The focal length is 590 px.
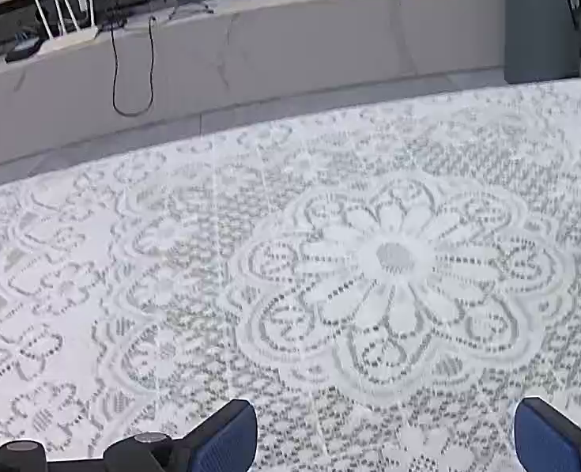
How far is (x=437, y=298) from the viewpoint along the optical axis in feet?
1.277

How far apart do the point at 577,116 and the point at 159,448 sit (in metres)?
0.622

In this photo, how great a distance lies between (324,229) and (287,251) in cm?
3.8

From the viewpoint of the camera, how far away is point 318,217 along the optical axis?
0.495m

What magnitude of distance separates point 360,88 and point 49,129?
1018 mm

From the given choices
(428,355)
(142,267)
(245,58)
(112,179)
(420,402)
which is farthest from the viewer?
(245,58)

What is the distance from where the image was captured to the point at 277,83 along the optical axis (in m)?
1.818

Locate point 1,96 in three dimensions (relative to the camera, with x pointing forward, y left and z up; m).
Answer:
(1.715, 0.949, 0.452)

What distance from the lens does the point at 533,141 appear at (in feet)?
1.824

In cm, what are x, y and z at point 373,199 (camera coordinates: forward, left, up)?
(50.5, -7.1, 3.2)

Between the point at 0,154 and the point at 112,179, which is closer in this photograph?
the point at 112,179

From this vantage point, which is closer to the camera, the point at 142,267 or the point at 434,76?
the point at 142,267

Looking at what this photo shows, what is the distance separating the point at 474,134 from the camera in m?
0.582

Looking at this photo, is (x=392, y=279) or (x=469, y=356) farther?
(x=392, y=279)

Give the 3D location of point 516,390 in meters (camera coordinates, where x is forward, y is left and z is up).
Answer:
(0.314, -0.129, -0.089)

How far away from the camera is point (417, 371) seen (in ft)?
1.117

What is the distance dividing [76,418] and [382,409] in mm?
195

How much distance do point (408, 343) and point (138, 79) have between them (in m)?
1.597

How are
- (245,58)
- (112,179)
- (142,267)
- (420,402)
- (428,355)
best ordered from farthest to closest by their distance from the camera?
1. (245,58)
2. (112,179)
3. (142,267)
4. (428,355)
5. (420,402)

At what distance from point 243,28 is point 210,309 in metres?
1.467

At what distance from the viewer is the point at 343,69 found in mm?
1812

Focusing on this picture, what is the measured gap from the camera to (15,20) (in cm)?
182.6

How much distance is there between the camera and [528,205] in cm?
46.4
